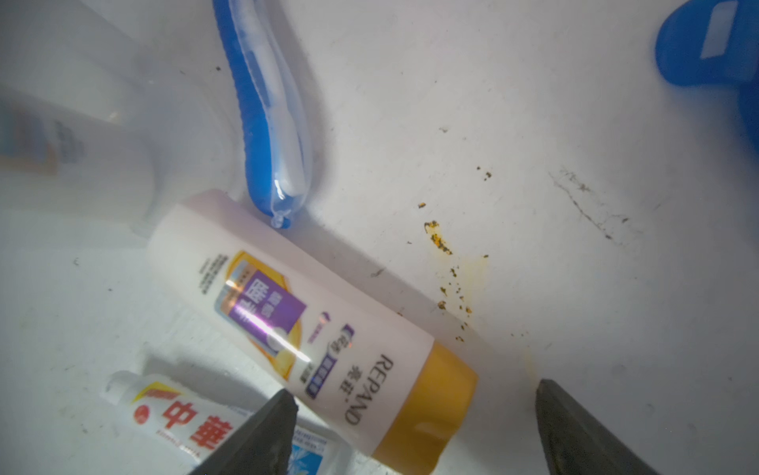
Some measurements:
jaw tips to the lid at (122, 378) forward along the gripper's axis ... 1 centimeter.
the lid at (122, 378) L/R of the fingertips ... Left.
